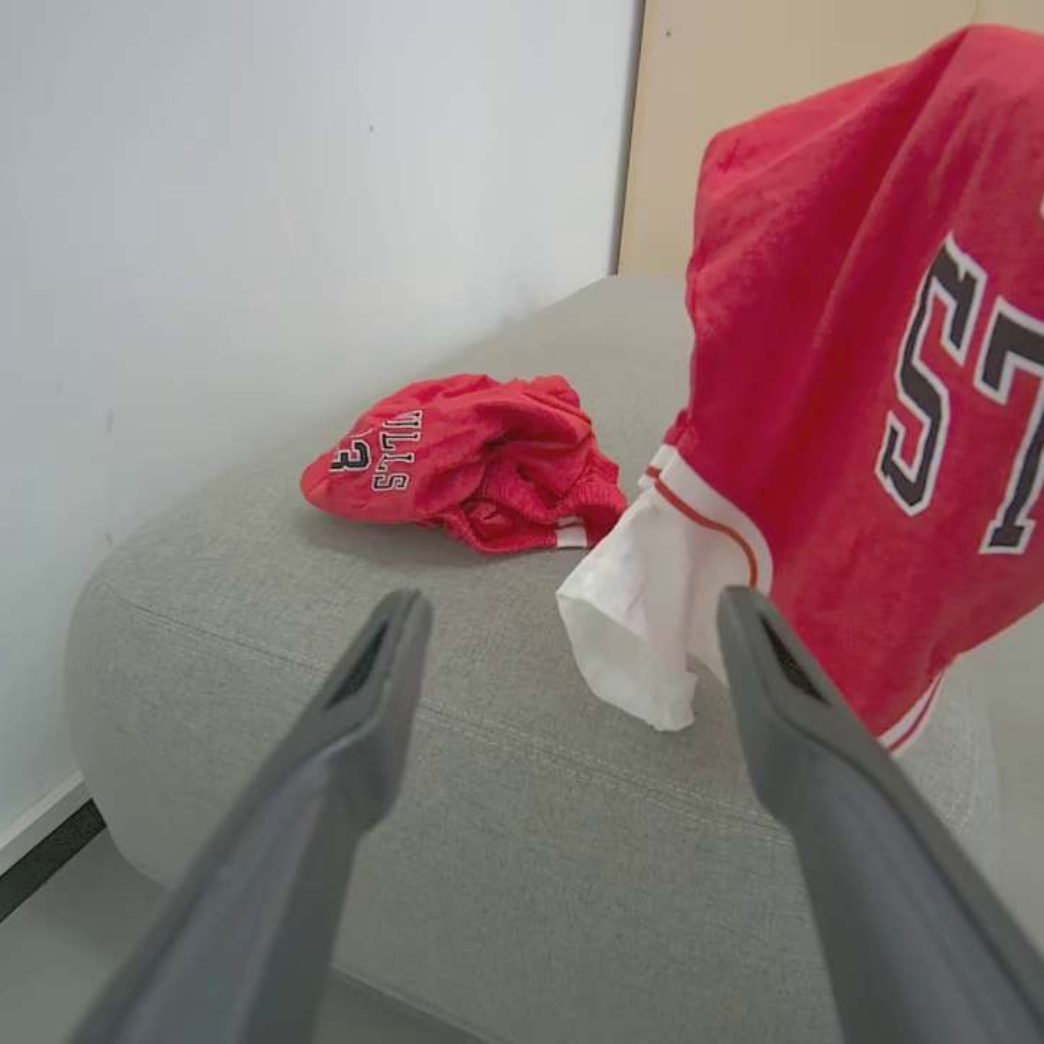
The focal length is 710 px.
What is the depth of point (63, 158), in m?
0.476
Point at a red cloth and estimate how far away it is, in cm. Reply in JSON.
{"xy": [469, 458], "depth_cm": 39.2}
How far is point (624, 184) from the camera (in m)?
1.523
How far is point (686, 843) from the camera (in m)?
0.321
